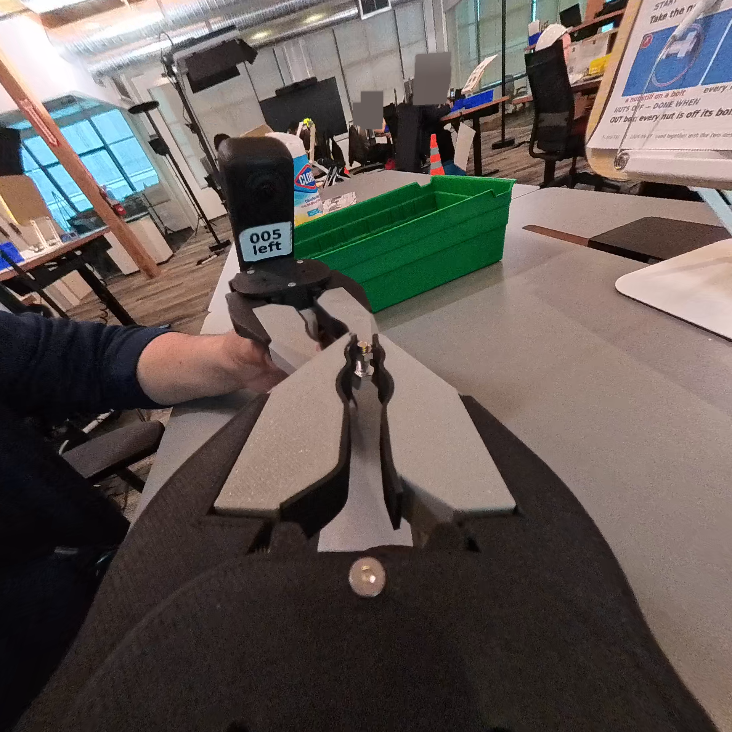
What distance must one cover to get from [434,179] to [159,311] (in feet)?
11.799

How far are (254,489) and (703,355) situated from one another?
13.18 inches

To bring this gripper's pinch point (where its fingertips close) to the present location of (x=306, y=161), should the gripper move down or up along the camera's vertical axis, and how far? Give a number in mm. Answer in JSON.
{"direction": "up", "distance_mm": 453}

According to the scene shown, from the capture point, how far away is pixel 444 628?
0.145ft

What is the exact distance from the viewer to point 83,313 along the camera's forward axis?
3.833m

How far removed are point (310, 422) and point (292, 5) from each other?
22.775ft

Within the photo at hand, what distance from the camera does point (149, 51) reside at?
4296 mm

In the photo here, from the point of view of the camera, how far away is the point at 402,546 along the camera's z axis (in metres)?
0.190

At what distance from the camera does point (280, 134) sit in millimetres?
647

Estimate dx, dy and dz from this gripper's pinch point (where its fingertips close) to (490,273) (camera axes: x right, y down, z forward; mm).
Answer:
(174, -115, 278)

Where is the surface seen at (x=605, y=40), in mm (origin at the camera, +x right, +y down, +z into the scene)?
(1768, -2401, 2266)

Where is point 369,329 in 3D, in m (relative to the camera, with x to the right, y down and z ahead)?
(0.002, -0.022, 0.187)

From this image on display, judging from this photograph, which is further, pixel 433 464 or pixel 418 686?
pixel 433 464

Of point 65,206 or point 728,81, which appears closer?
point 728,81

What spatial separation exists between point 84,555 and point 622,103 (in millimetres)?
606

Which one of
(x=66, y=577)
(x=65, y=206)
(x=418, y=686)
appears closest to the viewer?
(x=418, y=686)

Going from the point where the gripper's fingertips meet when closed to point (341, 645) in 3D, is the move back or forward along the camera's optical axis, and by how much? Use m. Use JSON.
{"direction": "back", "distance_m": 0.110}

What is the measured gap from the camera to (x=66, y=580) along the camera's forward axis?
0.251 meters

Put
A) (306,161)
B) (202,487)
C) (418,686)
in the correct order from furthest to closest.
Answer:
(306,161), (202,487), (418,686)

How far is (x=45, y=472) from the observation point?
289 mm

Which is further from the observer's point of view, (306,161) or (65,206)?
(65,206)

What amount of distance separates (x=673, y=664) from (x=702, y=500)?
3.39 inches

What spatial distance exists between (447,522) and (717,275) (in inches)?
16.39

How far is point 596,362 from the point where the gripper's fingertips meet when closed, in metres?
0.224

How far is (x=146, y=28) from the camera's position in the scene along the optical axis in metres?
3.979

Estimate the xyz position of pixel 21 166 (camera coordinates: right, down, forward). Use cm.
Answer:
(-192.2, -111.3, 171.2)

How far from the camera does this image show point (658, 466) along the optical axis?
187 mm
